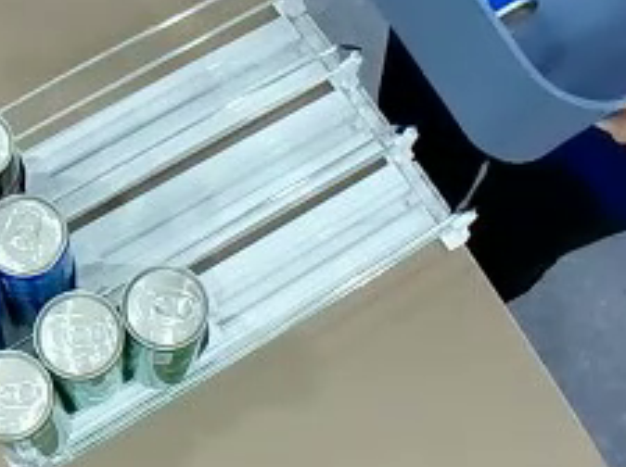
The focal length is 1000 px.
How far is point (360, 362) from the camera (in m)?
0.718
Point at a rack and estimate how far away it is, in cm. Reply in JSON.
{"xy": [221, 145], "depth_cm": 76.2}
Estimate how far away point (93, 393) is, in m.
0.621
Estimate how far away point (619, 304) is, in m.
1.704
